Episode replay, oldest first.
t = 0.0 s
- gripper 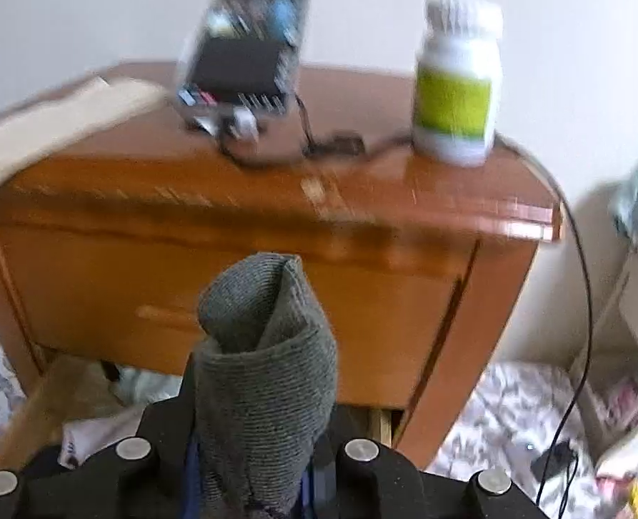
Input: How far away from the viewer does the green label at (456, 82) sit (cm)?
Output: I'd estimate 24.8 centimetres.
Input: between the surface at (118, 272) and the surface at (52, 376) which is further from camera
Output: That would be the surface at (52, 376).
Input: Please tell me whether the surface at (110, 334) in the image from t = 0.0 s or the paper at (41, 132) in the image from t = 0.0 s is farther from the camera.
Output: The surface at (110, 334) in the image from t = 0.0 s is deeper.
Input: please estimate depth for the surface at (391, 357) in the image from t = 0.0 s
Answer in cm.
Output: Its depth is about 35.1 centimetres.
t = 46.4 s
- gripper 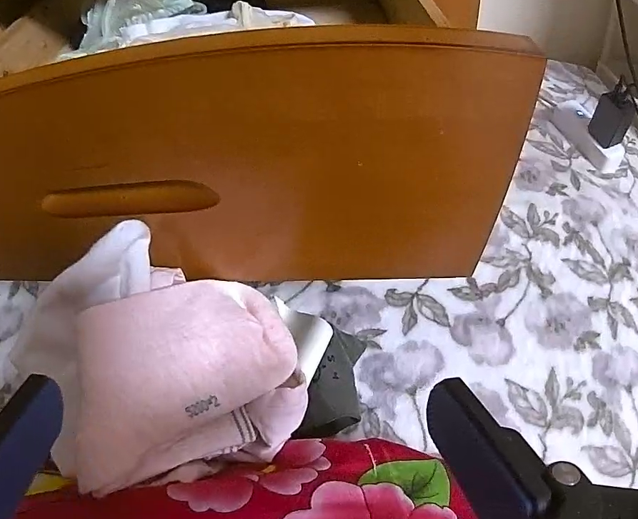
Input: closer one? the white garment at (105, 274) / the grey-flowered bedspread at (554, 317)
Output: Pretty sure it's the white garment.
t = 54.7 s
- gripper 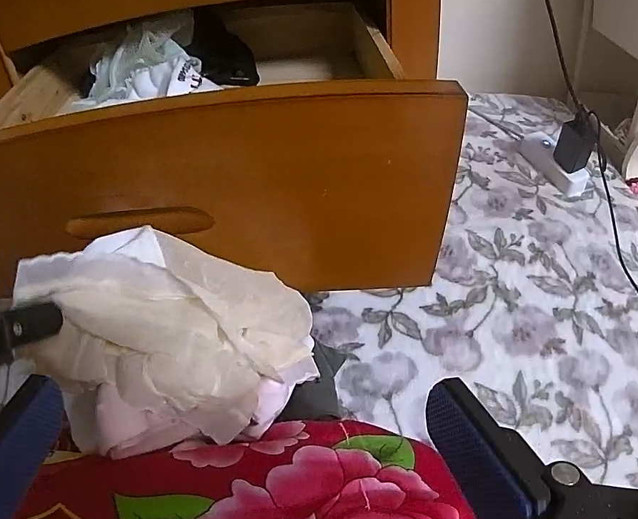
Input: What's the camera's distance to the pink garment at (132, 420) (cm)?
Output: It's 19.1 centimetres away.
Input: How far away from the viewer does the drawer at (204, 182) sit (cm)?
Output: 23.2 centimetres.
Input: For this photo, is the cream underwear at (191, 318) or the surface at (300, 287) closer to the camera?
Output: Looks like the cream underwear at (191, 318).
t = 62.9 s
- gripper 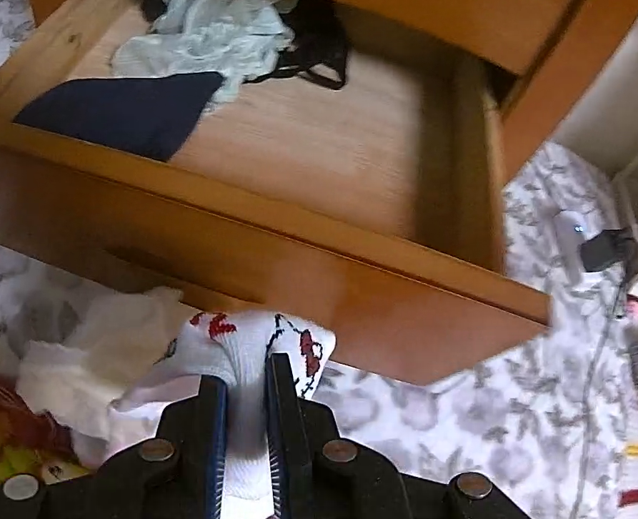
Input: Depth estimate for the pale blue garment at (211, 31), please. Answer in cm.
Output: 32.2 centimetres from the camera.
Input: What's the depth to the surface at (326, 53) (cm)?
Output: Looks like 37.1 centimetres.
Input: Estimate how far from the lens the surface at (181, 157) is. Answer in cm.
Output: Estimated at 30.1 centimetres.
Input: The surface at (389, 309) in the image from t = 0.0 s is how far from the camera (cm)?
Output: It's 32.3 centimetres away.
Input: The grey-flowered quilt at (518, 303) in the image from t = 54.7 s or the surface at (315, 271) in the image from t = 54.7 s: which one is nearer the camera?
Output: The closer one is the surface at (315, 271) in the image from t = 54.7 s.
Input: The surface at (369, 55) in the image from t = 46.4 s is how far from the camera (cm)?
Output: I'd say 14.6 centimetres.
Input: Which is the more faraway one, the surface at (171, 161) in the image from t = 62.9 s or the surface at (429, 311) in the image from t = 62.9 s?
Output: The surface at (171, 161) in the image from t = 62.9 s is deeper.
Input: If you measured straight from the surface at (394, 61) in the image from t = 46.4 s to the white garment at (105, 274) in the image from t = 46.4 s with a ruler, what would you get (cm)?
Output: Best guess: 16.6 centimetres.
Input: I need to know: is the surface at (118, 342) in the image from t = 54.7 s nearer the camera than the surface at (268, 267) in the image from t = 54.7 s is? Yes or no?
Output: yes
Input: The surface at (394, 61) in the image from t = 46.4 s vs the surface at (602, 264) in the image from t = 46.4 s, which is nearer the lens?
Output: It looks like the surface at (394, 61) in the image from t = 46.4 s is nearer.
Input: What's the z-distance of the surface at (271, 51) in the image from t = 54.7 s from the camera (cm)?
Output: I'd say 46.4 centimetres.
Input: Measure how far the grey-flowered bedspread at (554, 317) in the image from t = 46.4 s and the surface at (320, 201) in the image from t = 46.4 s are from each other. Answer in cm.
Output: Somewhere around 29.2 centimetres.
